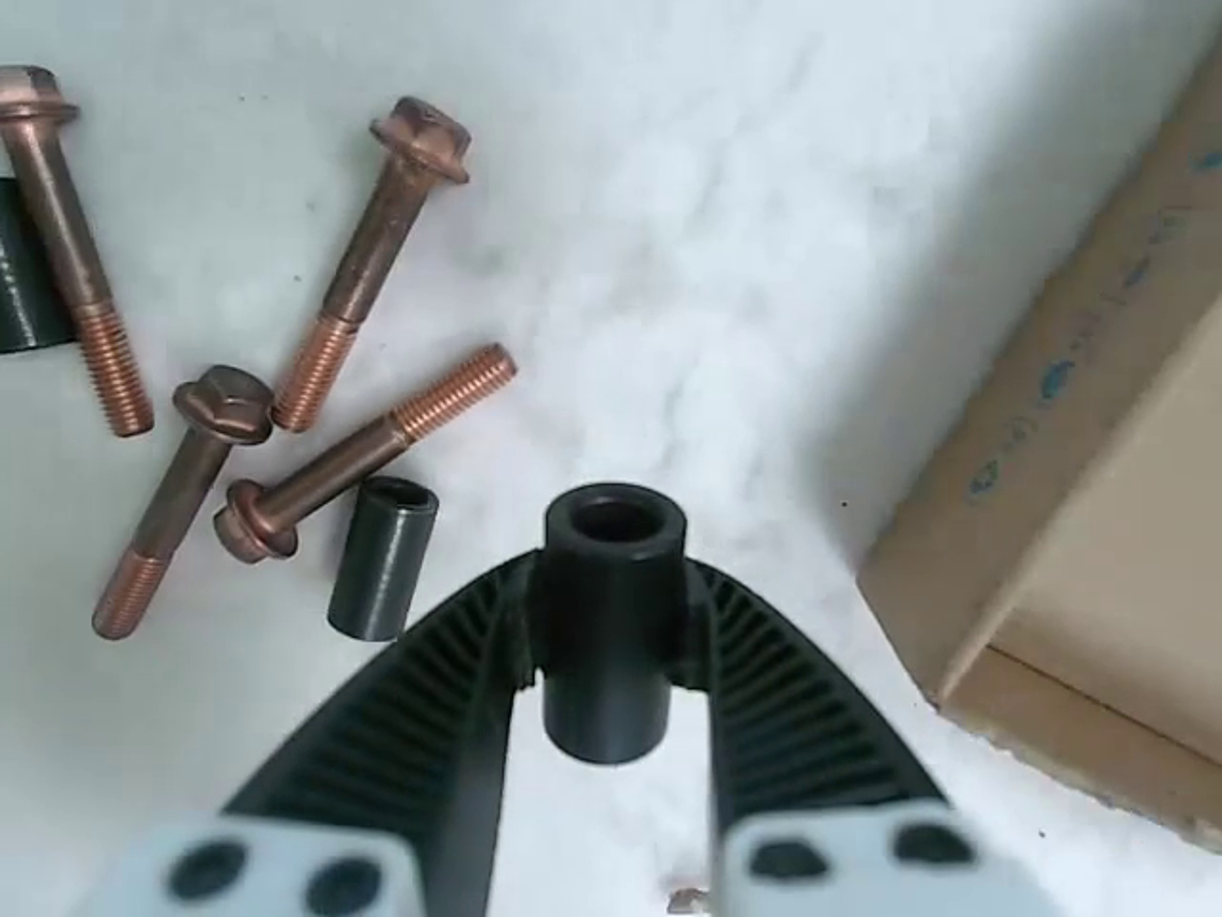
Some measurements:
Input: real length of the held sleeve? A rough figure will do.
Output: I'd guess 4 centimetres.
Input: Width of the held sleeve greater than 1 centimetre?
Output: yes
Input: Find the distance between the held sleeve and the camera. A rough figure will do.
Output: Depth: 12 centimetres.
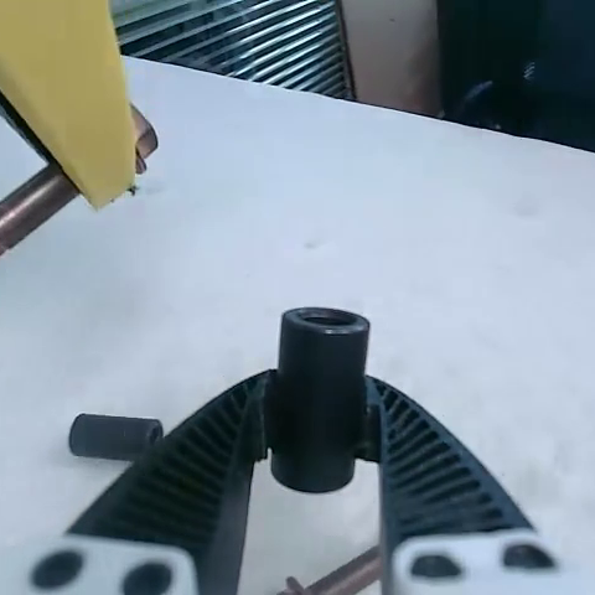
Input: real length of the black sleeve? A rough figure will do.
Output: I'd guess 4 centimetres.
Input: Width of the black sleeve greater than 5 centimetres?
Output: no
Input: Find the distance between the black sleeve and the camera. A rough figure will do.
Output: Depth: 12 centimetres.
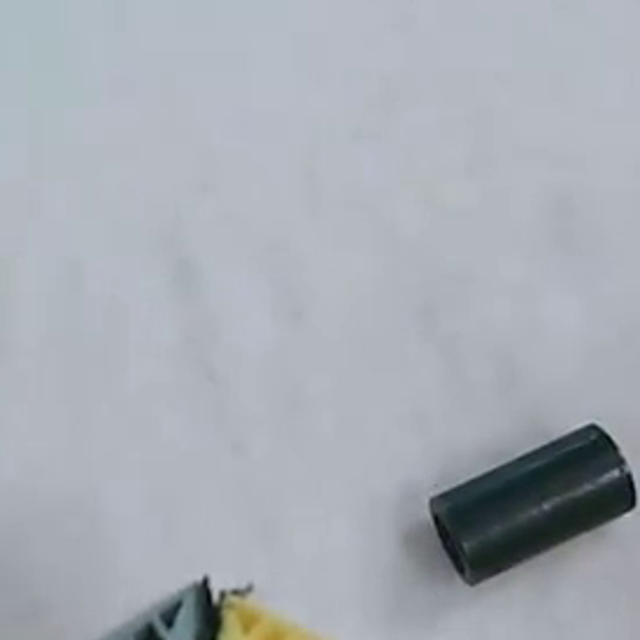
Input: real length of the loose sleeve? A rough figure will do.
Output: I'd guess 4 centimetres.
Input: Find the distance between the loose sleeve and the camera. A rough figure will do.
Output: Depth: 19 centimetres.
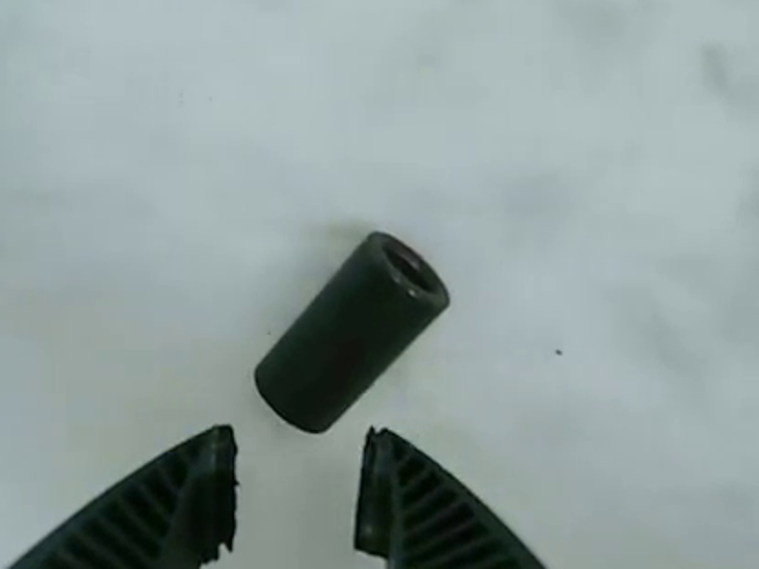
Input: Find the distance between the black sleeve and the camera. A rough figure will do.
Output: Depth: 15 centimetres.
